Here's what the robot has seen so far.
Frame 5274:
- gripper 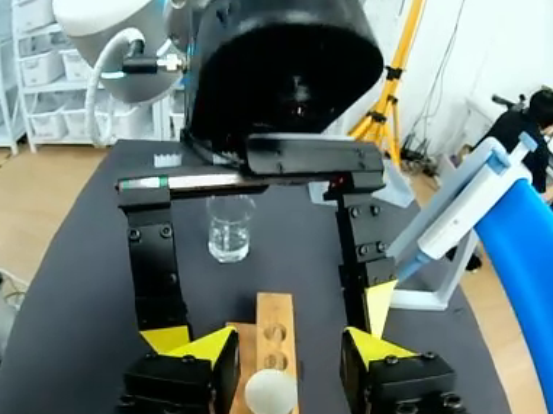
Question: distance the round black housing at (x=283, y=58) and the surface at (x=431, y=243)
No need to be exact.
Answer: Roughly 0.23 m in a straight line.

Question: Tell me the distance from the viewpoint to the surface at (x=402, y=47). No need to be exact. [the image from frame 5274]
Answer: About 1.49 m.

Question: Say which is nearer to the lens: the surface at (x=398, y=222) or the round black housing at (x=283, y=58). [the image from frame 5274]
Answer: Looks like the round black housing at (x=283, y=58).

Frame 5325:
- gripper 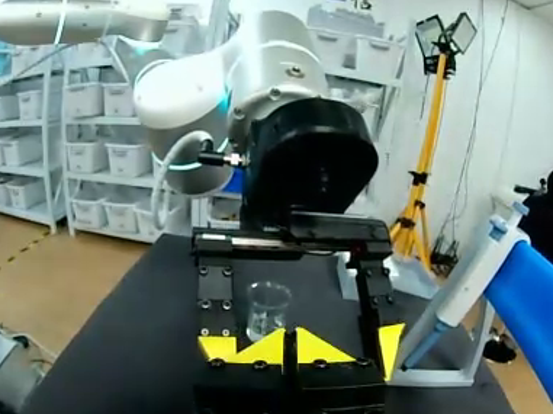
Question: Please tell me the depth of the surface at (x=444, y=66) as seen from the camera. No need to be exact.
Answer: 1.45 m, roughly.

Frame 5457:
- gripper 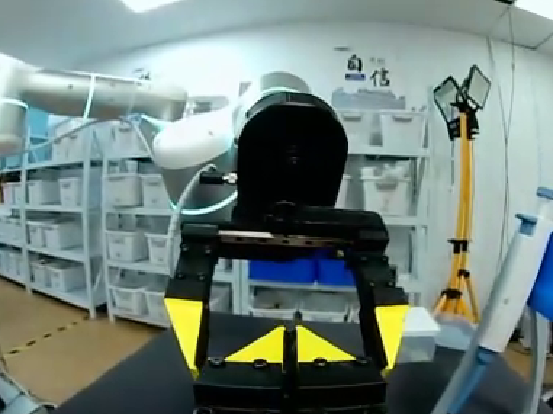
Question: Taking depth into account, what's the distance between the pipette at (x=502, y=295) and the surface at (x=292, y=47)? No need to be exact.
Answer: approx 2.62 m

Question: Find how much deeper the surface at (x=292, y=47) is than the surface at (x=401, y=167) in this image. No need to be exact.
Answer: That's about 0.76 m.

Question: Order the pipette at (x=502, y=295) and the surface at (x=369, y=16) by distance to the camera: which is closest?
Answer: The pipette at (x=502, y=295) is closest.

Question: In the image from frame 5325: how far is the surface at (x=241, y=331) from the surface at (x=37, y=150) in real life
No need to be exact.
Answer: Estimated: 3.01 m.

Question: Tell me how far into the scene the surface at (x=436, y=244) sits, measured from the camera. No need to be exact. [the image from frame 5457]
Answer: Maybe 2.12 m.

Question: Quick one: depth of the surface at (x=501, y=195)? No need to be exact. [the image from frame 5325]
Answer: It's roughly 1.94 m from the lens.

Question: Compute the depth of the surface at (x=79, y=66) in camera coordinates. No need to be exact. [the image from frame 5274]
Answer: I'd estimate 1.52 m.

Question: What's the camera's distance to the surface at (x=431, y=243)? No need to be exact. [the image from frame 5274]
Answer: Close to 0.26 m.

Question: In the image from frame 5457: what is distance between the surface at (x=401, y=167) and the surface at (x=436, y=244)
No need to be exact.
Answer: Estimated: 0.89 m.

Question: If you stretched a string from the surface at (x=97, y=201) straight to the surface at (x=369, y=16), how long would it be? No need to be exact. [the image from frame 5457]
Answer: Approximately 2.86 m.

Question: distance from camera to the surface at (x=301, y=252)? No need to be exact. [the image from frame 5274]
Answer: I'd say 0.47 m.

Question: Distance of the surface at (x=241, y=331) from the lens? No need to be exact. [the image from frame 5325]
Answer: It's about 0.46 m away.

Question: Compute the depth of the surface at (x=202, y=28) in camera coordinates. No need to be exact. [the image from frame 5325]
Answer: Roughly 1.83 m from the viewpoint.

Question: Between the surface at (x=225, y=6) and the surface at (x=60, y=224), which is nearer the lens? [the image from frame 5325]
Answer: The surface at (x=225, y=6) is nearer.

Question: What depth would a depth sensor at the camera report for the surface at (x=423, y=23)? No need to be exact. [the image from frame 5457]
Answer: Close to 2.12 m.

